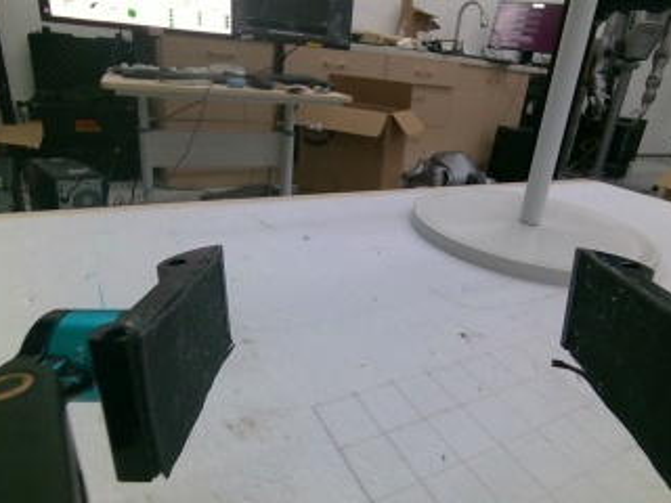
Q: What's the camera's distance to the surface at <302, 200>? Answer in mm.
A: 449 millimetres
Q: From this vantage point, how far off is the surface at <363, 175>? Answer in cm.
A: 242.9 centimetres
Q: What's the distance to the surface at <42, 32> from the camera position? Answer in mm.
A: 2450 millimetres
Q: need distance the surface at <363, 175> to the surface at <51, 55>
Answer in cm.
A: 180.1 centimetres
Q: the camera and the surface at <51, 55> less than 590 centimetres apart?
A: yes
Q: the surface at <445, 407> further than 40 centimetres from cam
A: no
